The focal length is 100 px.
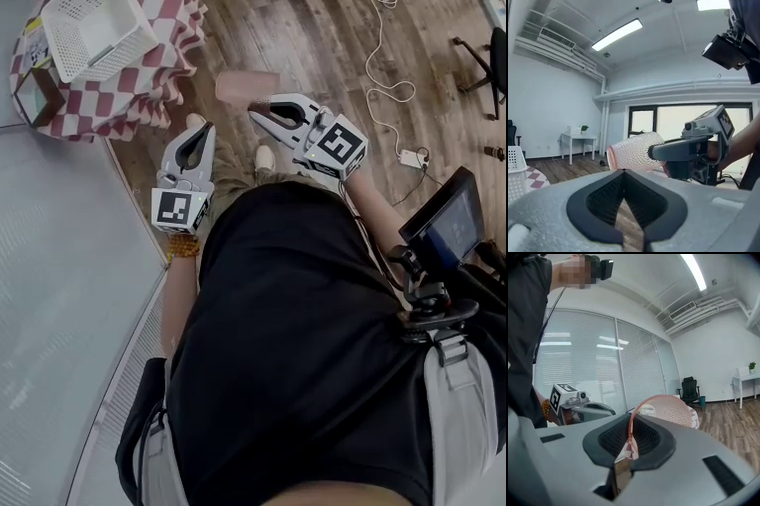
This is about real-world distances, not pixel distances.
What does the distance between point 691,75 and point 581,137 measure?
3.287 metres

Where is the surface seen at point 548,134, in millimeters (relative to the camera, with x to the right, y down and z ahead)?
(-2308, 262, 2180)

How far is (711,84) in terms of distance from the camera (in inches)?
68.68

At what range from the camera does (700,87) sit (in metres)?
1.972

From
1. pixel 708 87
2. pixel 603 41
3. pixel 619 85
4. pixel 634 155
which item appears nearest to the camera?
pixel 634 155

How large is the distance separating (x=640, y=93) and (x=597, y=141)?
2.353m

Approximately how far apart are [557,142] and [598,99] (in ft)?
6.473

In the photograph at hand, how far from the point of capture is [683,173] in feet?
0.597

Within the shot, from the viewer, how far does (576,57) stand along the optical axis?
218.2 cm

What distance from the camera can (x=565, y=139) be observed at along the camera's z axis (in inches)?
94.41

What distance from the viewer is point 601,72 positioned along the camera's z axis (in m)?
3.364

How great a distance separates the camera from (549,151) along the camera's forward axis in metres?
2.209

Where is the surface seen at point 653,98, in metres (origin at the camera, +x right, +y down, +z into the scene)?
(0.592, -0.825, 2.977)

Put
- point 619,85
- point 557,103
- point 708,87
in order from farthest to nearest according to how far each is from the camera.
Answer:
point 619,85
point 557,103
point 708,87

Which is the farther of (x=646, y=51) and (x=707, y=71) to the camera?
(x=646, y=51)

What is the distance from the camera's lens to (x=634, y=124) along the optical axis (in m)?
3.472

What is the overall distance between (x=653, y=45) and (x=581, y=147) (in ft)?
13.009

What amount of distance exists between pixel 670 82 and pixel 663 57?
3.849 feet

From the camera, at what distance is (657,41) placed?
2.230m

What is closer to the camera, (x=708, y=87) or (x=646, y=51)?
(x=708, y=87)

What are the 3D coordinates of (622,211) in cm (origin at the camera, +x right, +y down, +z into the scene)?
(-13.5, 123.1, 118.1)

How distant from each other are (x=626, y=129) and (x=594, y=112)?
4.497 ft

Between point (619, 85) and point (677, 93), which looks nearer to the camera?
point (677, 93)
